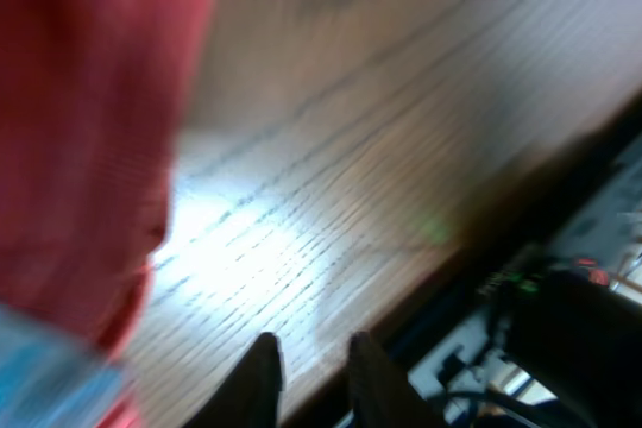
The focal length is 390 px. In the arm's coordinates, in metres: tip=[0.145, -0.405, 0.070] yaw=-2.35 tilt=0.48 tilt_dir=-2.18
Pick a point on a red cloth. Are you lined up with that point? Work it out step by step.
Red cloth: at (63, 71)
Spot straight below the gripper: (226, 233)
Error right in the image ≈ -0.046 m
Error up in the image ≈ 0.063 m
Image right, in the arm's axes = (cos(yaw), sin(yaw)) = (cos(-2.35), sin(-2.35)) = (-0.703, -0.711)
Image up, in the arm's axes = (-sin(yaw), cos(yaw)) = (0.711, -0.703)
Move = error right × image right + error up × image up = -0.046 × (-0.703, -0.711) + 0.063 × (0.711, -0.703) = (0.077, -0.012) m
Goal = tip + move = (0.145, -0.405) + (0.077, -0.012) = (0.222, -0.417) m
Length of the move = √(0.077² + (-0.012)²) = 0.078 m
Lined up (within 0.02 m)? 0.078 ≥ 0.02, so no
